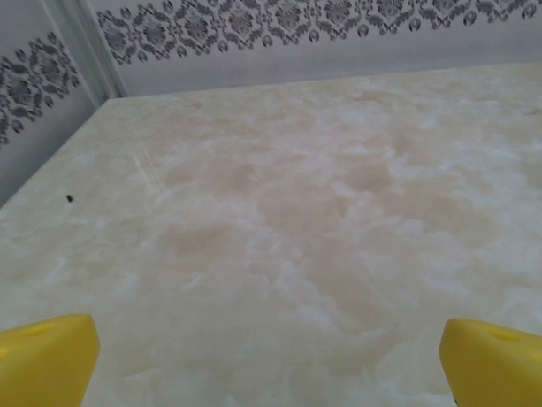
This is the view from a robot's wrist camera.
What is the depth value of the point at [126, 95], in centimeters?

50.1 cm

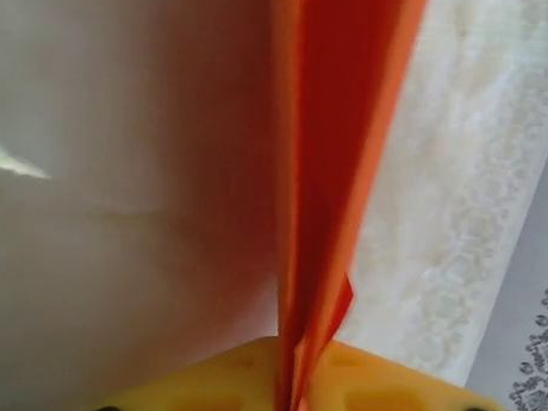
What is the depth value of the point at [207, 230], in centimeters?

8.7 cm

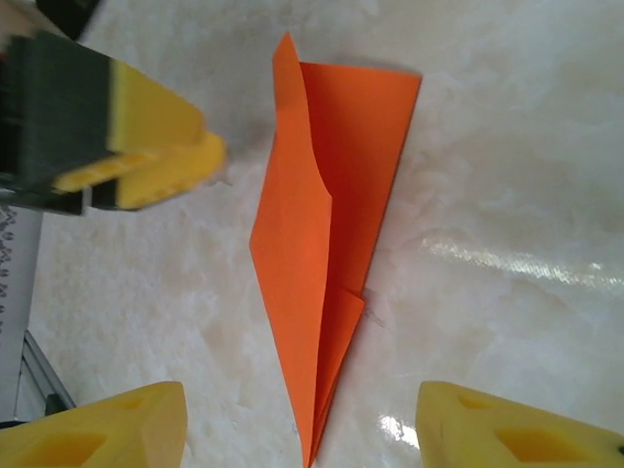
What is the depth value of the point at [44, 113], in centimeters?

14.0 cm

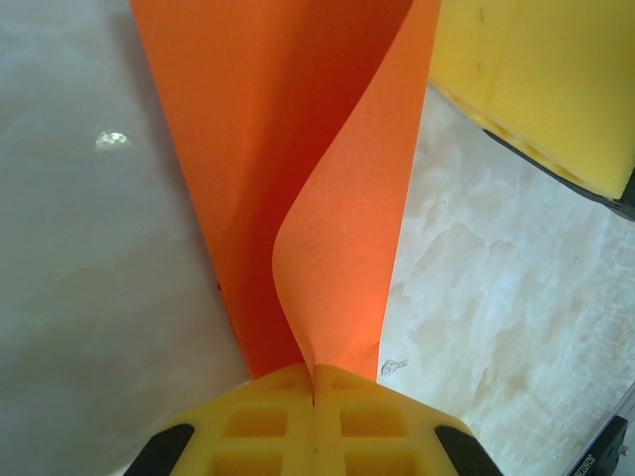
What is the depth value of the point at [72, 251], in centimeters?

6.8 cm

